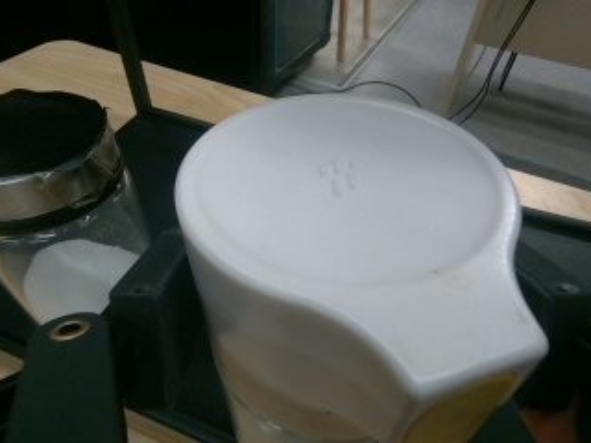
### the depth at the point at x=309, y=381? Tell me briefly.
About 5.6 centimeters from the camera.

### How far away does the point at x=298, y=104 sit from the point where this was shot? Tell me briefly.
The depth is 7.6 centimeters.

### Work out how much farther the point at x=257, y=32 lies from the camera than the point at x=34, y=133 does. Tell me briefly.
110.1 centimeters, approximately.

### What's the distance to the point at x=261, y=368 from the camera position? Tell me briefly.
About 6.2 centimeters from the camera.

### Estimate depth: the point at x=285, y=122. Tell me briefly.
The point at x=285, y=122 sits about 7.1 centimeters away.

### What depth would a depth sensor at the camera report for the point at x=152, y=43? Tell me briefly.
Depth: 128.9 centimeters.

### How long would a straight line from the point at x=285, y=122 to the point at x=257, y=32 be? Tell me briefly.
Estimated: 129.2 centimeters.

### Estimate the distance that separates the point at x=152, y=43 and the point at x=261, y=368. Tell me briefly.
It's about 143.9 centimeters.

